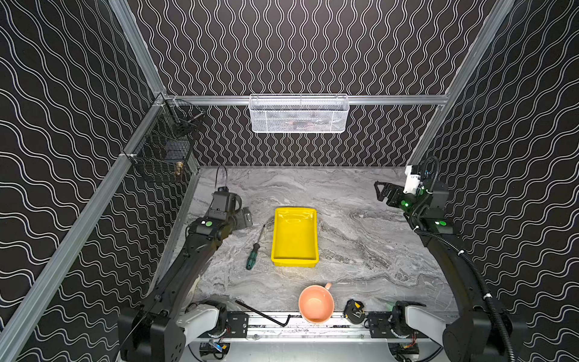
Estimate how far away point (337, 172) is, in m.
1.212
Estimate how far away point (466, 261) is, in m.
0.478
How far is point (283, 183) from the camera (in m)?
1.162
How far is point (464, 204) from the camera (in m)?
0.861
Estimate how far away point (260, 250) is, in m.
0.932
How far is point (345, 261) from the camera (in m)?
0.908
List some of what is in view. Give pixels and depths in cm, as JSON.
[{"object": "green handled screwdriver", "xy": [252, 258], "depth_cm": 88.4}, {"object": "yellow plastic bin", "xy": [295, 231], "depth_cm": 98.4}, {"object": "black allen key", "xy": [283, 325], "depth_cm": 76.3}, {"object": "pink ceramic mug", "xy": [316, 302], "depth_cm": 80.0}]
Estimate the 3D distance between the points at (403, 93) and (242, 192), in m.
0.852
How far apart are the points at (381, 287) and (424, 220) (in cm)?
39.3
